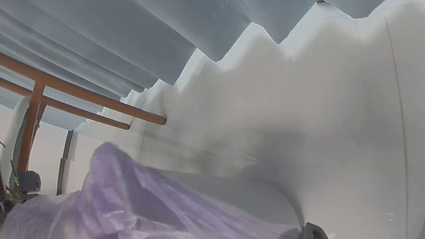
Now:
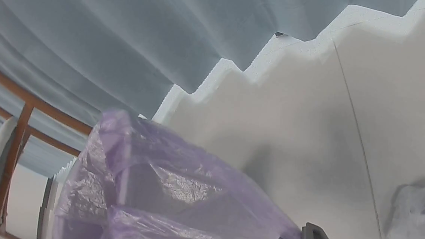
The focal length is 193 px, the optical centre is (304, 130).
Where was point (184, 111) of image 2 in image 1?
[208, 78]
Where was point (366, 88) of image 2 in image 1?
[419, 90]
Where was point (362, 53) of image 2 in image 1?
[419, 44]
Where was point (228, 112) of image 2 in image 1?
[258, 90]
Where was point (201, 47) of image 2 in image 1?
[229, 10]
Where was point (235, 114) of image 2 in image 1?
[266, 93]
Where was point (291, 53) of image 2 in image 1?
[334, 26]
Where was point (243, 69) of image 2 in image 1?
[278, 41]
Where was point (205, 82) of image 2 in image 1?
[232, 49]
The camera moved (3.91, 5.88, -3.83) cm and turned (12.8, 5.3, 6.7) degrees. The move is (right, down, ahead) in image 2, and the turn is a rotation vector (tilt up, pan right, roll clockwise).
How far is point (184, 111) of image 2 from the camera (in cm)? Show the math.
In image 1: (208, 78)
Lens distortion: too large to triangulate
Estimated depth ≈ 50.1 cm
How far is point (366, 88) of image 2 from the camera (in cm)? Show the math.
In image 1: (419, 90)
Lens distortion: too large to triangulate
Estimated depth ≈ 34.6 cm
